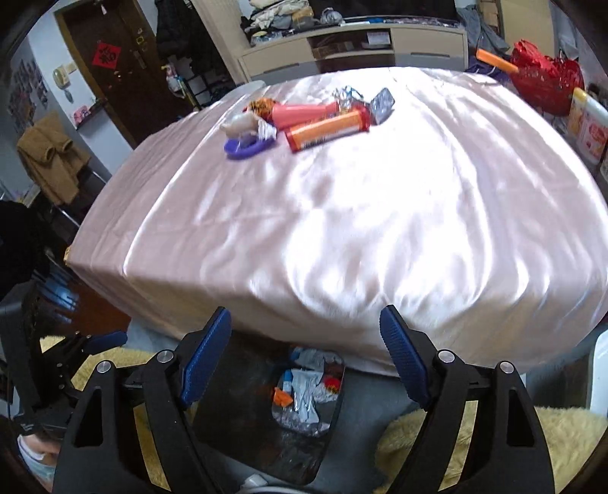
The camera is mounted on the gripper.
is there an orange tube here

yep

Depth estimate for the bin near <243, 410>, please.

about 36.6 cm

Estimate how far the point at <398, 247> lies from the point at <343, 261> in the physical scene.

about 4.0 cm

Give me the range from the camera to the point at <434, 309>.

about 12.9 cm

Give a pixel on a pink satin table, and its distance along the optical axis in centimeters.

<361, 228>, 17.0 cm

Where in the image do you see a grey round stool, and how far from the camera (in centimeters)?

I don't see a grey round stool.

